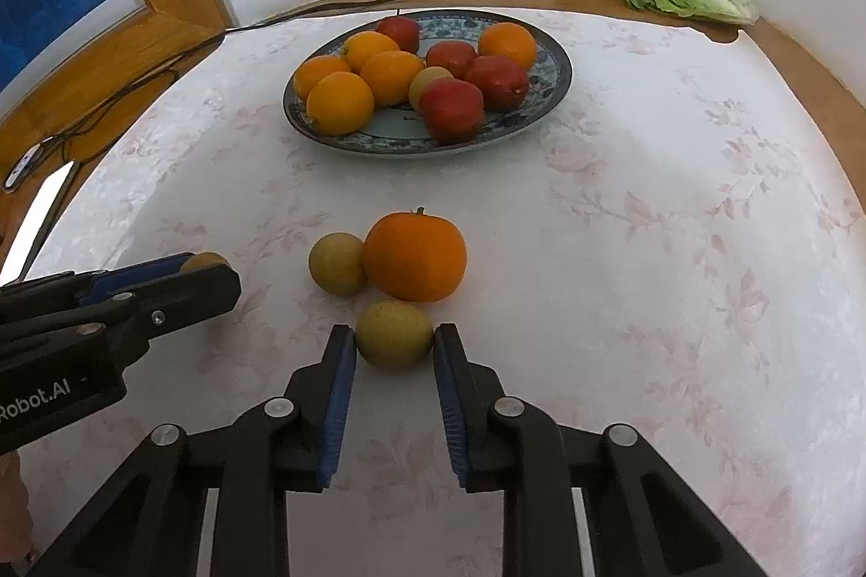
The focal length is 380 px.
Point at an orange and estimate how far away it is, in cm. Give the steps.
Location: (414, 256)
Edge pixels: (368, 233), (462, 279)
Apparent size = sqrt((462 - 368)^2 + (279 - 233)^2) = 105 px
True size: about 3.4 cm
Depth = focal length * true size / apparent size = 380 * 3.4 / 105 = 12.3 cm
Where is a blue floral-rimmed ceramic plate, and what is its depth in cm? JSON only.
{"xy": [394, 134], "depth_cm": 19.3}
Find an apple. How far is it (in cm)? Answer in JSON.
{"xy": [500, 78], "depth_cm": 16.8}
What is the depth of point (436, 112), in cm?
15.9
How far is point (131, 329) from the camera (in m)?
0.084
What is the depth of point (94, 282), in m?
0.113
